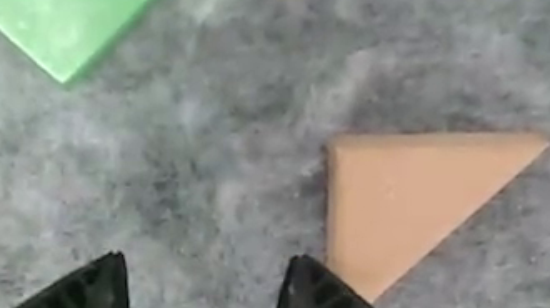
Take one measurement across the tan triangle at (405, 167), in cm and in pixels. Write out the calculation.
True size ≈ 2.1 cm
Edge pixels: (377, 135), (457, 226)
Size in the image = √((457 - 377)² + (226 - 135)²) = 121 px
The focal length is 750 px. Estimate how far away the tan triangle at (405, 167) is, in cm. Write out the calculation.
Depth = focal length · true size / size in the image = 750 · 2.1 / 121 = 13.0 cm
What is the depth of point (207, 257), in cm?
13.7
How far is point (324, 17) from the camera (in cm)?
12.4
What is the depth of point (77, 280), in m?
0.117
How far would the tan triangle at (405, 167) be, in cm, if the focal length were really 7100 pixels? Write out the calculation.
Depth = focal length · true size / size in the image = 7100 · 2.1 / 121 = 123.2 cm
